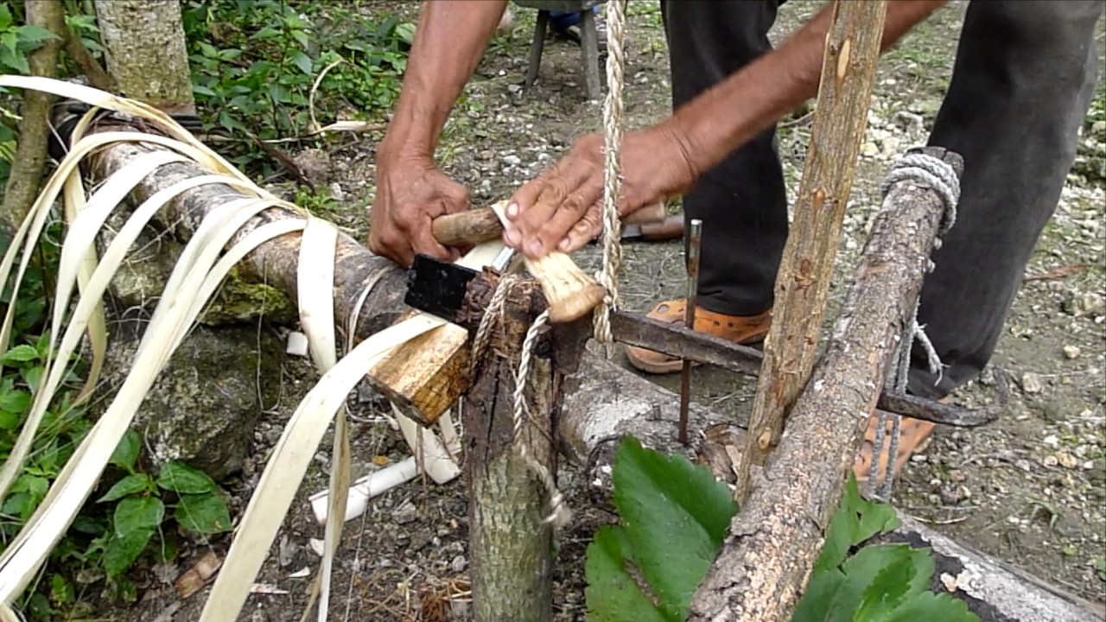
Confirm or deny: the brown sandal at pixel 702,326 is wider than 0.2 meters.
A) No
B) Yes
A)

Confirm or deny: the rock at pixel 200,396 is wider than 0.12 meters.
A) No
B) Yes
B)

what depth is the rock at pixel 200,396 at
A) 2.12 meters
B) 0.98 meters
A)

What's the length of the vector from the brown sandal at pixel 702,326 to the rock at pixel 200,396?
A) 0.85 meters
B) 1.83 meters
A)

